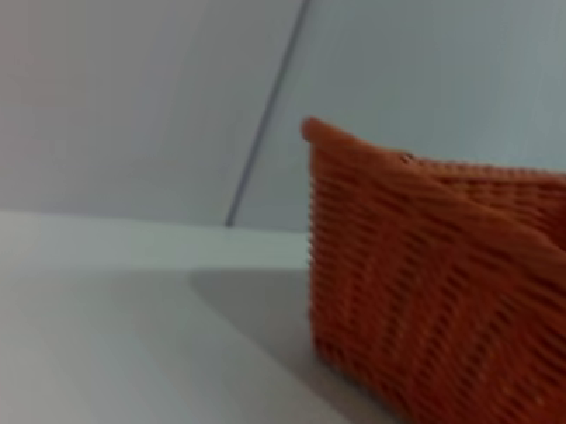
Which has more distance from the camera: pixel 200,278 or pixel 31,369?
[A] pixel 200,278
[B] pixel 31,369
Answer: [A] pixel 200,278
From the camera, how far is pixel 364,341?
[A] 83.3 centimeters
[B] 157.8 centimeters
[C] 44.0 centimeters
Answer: [C] 44.0 centimeters
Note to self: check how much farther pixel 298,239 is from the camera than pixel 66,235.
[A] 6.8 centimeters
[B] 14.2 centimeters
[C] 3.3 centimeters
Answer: [B] 14.2 centimeters
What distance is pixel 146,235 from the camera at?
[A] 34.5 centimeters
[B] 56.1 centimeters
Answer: [B] 56.1 centimeters
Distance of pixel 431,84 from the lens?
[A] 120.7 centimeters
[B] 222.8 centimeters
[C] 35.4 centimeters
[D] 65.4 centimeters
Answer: [D] 65.4 centimeters
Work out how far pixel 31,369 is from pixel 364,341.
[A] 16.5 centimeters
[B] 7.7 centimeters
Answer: [A] 16.5 centimeters
